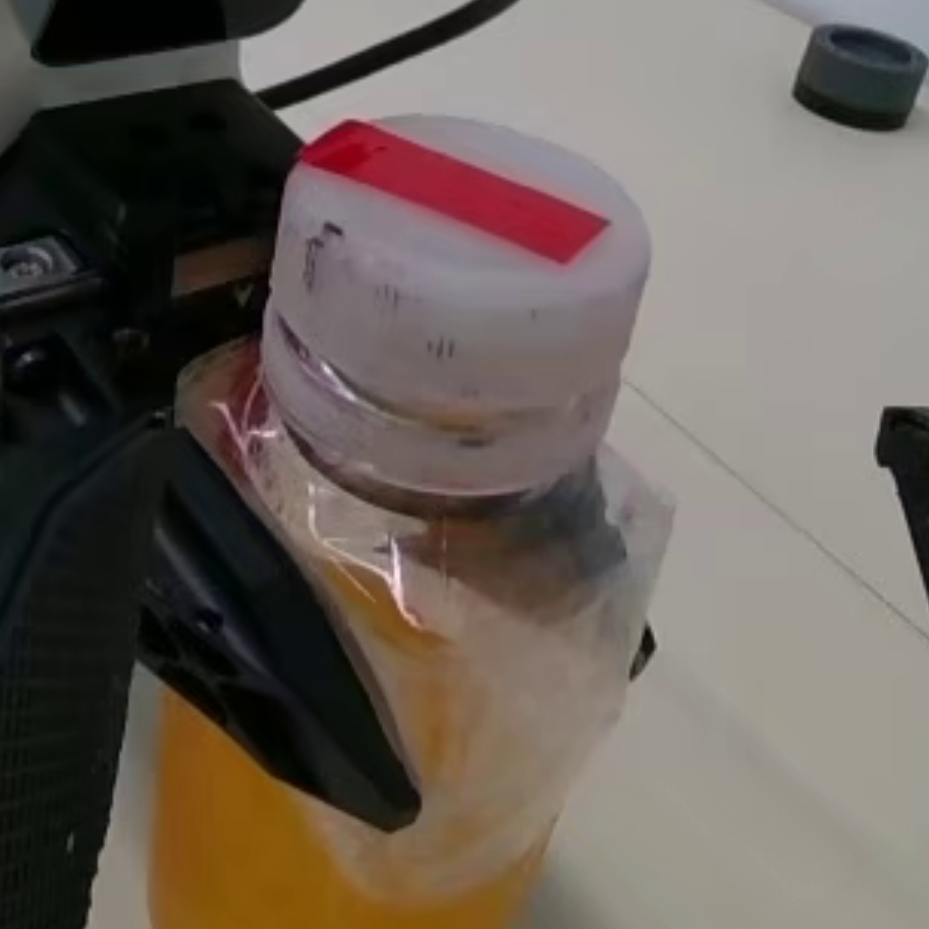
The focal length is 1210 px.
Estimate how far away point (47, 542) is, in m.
0.07
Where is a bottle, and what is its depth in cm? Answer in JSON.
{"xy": [411, 423], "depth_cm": 12.7}
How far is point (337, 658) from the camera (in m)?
0.13
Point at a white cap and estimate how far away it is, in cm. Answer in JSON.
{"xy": [444, 356], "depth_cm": 12.1}
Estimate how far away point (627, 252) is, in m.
0.13
